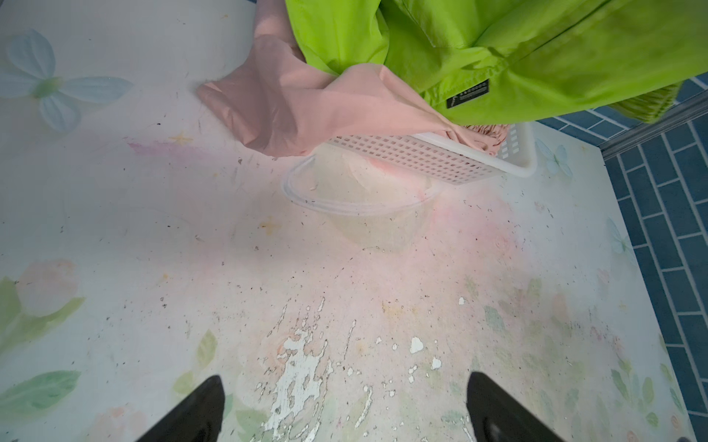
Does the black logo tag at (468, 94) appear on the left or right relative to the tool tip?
right

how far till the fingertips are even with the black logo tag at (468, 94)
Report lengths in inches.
9.5

